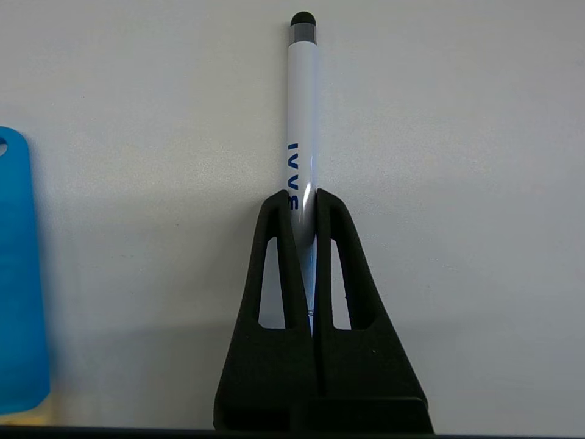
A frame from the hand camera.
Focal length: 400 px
Q1. How far back from the lens is the spot at (414, 241)?
A1. 13.9 centimetres.

Q2. Along the viewing direction, how far away is the spot at (404, 234)?
A2. 13.8 centimetres.

Q3. Let me know the depth of the spot at (150, 281).
A3. 12.8 centimetres.

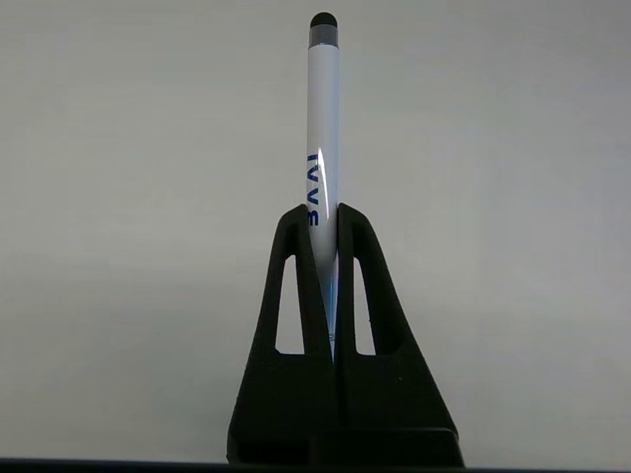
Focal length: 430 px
Q4. How far back from the lens is the spot at (27, 104)?
A4. 27.3 centimetres.

Q5. Along the viewing direction, how far away is the spot at (29, 252)?
A5. 25.7 centimetres.

Q6. Let me know the depth of the spot at (223, 275).
A6. 25.5 centimetres.

